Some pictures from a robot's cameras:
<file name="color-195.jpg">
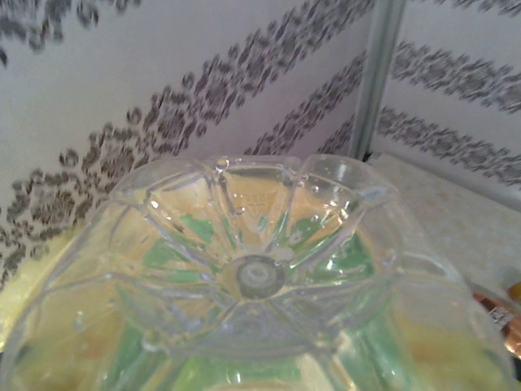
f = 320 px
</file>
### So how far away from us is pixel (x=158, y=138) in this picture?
29.0cm

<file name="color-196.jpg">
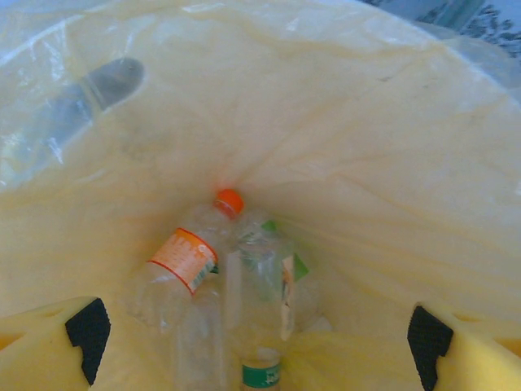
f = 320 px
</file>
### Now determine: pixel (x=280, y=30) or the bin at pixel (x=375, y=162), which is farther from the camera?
The bin at pixel (x=375, y=162)

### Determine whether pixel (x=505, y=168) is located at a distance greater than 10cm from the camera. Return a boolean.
True

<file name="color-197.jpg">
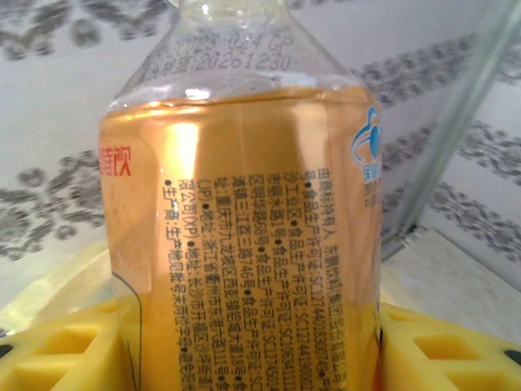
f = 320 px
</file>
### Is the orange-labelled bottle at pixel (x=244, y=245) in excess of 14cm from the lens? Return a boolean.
False

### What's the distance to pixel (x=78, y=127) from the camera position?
20.6cm

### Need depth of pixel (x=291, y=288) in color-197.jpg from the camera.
5.9cm

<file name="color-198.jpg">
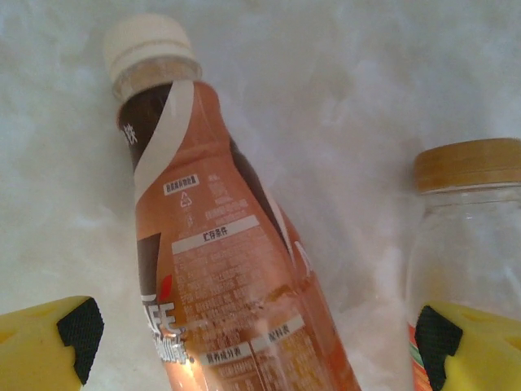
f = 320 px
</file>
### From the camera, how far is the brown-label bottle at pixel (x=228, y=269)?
8.7cm

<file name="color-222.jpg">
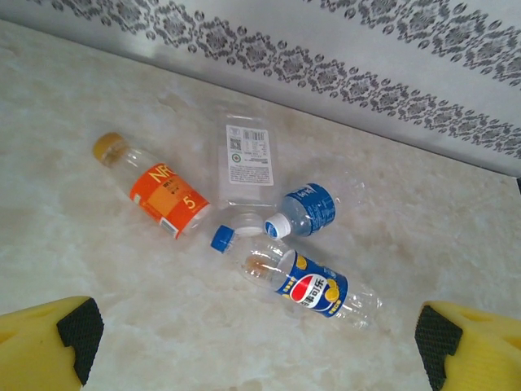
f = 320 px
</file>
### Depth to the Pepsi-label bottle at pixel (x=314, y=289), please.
37.7cm

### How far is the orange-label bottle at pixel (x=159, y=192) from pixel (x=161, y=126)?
13.8cm

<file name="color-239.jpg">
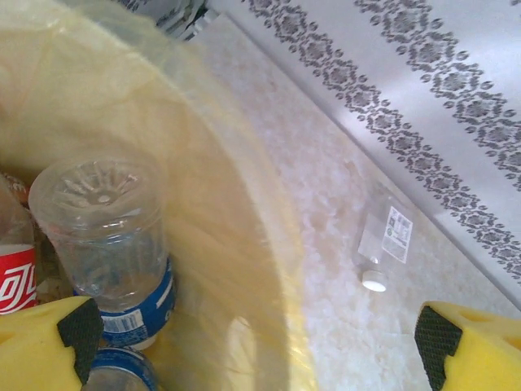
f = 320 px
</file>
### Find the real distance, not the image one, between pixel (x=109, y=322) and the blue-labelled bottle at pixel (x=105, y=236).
5.9cm

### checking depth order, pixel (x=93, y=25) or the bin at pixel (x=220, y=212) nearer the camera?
Pixel (x=93, y=25)

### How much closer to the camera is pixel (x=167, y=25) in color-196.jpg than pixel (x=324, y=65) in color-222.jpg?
32.9cm

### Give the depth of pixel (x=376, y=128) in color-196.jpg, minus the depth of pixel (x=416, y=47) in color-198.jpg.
4.7cm

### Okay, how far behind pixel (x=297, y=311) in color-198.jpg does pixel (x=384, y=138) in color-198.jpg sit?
6.7cm

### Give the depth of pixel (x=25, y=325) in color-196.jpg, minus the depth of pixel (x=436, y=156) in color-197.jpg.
-50.2cm

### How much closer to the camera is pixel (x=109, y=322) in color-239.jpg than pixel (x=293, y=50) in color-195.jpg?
20.1cm

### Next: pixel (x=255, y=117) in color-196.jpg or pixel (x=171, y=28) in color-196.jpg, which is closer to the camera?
Pixel (x=171, y=28) in color-196.jpg

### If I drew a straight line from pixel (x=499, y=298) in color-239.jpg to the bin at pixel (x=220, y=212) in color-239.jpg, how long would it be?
87.1cm

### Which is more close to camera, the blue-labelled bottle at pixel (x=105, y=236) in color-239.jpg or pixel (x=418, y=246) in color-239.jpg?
The blue-labelled bottle at pixel (x=105, y=236) in color-239.jpg

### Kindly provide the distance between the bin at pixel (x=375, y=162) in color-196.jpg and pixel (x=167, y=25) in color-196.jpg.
15.6cm

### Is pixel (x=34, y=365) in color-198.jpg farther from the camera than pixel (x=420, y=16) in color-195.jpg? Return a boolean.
False

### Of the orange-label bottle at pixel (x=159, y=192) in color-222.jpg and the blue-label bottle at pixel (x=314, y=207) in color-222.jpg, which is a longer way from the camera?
The blue-label bottle

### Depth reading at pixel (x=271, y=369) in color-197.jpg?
6.1cm

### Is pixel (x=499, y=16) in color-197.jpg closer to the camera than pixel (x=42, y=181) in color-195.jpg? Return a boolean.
False

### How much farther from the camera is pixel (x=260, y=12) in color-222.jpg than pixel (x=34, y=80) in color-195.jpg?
22.0cm

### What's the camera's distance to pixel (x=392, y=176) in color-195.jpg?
66.0cm

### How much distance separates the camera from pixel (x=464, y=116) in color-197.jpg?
51.7cm

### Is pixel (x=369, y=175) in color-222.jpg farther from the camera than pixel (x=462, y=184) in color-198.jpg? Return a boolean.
True

